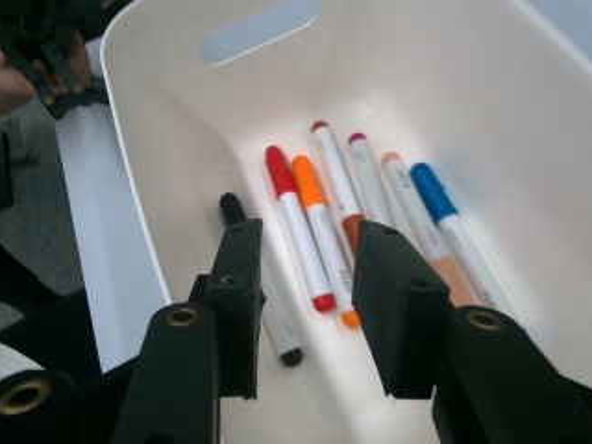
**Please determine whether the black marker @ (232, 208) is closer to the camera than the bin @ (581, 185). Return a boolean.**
False

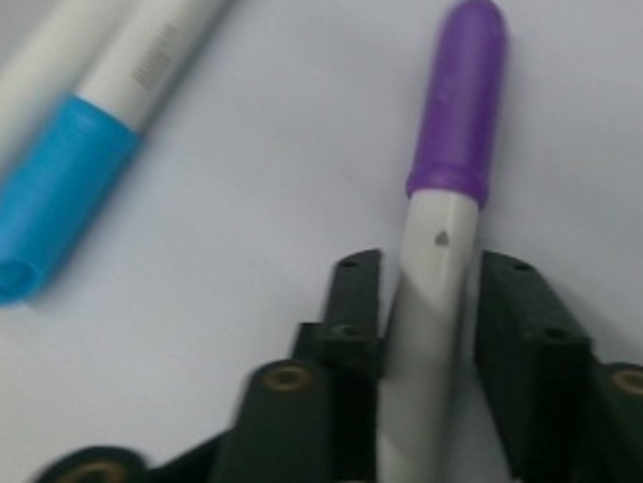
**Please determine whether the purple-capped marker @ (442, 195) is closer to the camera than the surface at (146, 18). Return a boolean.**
True

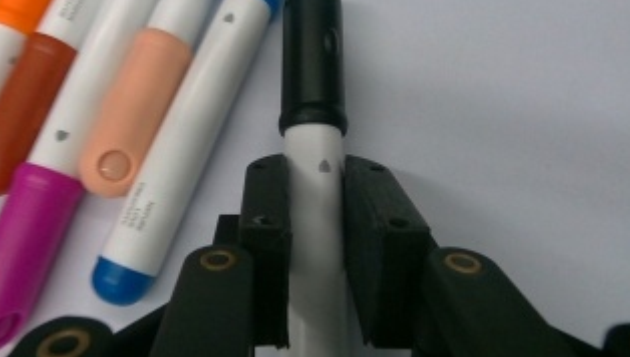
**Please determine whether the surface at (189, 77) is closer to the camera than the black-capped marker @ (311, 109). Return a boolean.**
False

